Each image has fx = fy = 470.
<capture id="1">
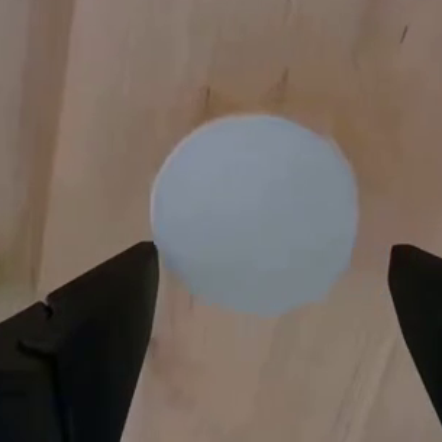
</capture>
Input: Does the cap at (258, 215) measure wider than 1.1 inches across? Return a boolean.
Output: True
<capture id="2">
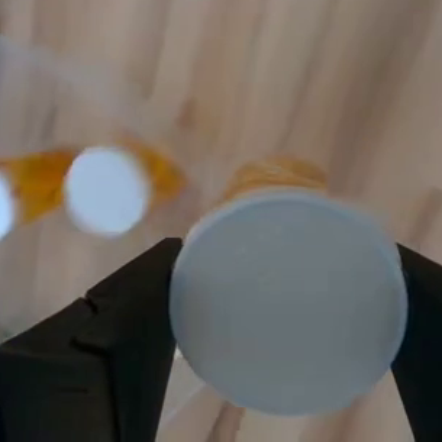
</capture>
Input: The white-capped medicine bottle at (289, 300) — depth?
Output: 3.2 inches, roughly.
